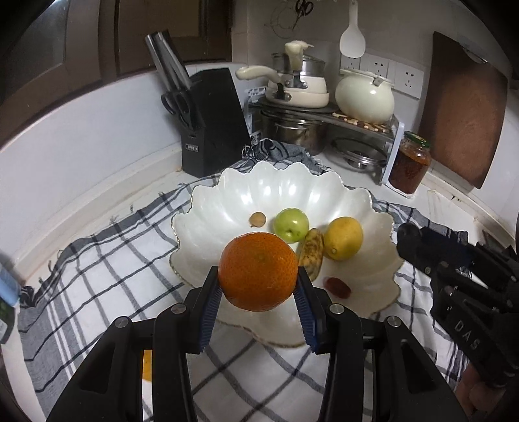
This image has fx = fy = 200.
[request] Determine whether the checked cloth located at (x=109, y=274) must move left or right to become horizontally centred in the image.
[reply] Right.
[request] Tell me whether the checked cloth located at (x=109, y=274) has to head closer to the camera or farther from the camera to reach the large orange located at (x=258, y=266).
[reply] Closer.
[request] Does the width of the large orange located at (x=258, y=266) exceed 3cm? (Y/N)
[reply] Y.
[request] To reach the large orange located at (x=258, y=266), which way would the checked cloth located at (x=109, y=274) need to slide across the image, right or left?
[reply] Right.
